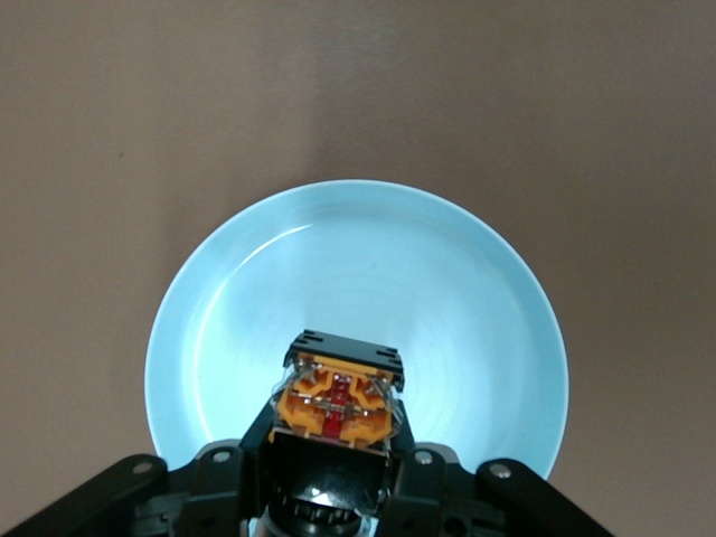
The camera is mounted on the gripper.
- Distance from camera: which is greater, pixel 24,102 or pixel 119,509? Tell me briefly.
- Pixel 24,102, it's more distant.
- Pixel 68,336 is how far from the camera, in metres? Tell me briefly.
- Roughly 0.210 m.
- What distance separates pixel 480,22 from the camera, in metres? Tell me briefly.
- About 0.196 m from the camera.
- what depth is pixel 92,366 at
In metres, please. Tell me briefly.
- 0.211 m from the camera.
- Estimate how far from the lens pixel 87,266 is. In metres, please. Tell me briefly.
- It's roughly 0.207 m from the lens.
